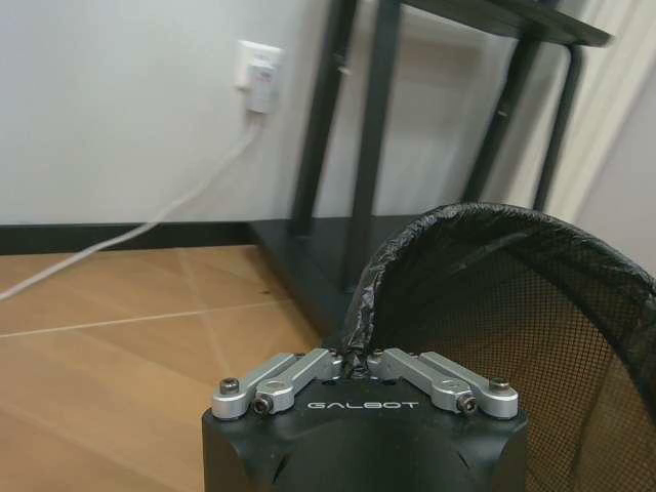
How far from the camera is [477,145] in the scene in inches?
46.04

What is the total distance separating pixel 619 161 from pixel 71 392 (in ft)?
4.816

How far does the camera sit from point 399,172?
1.088 metres

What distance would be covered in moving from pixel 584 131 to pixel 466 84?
1.288 feet

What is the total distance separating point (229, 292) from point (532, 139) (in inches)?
33.82

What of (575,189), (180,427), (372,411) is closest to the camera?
(372,411)

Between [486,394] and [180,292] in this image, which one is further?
[180,292]

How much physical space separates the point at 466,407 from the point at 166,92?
30.21 inches

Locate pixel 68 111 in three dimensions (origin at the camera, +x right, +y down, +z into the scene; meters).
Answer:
(-0.439, -0.237, 0.675)

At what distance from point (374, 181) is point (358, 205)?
0.151ft

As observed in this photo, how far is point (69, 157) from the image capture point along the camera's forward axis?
0.709 metres

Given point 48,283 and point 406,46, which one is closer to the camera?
point 48,283

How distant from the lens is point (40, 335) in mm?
593

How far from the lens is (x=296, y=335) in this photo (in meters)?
0.715

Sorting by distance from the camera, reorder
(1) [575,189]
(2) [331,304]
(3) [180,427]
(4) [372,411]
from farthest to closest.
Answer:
(1) [575,189] > (2) [331,304] > (3) [180,427] > (4) [372,411]

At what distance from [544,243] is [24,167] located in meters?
0.798

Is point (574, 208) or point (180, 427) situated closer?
point (180, 427)

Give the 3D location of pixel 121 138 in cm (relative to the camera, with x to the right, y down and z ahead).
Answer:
(-37.8, -20.6, 73.4)

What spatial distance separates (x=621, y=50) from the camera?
41.03 inches

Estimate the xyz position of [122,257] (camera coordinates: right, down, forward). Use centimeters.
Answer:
(-41.1, 1.2, 80.3)

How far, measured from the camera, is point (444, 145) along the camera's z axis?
111.3 cm

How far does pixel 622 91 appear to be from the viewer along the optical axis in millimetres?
1129

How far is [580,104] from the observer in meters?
1.075
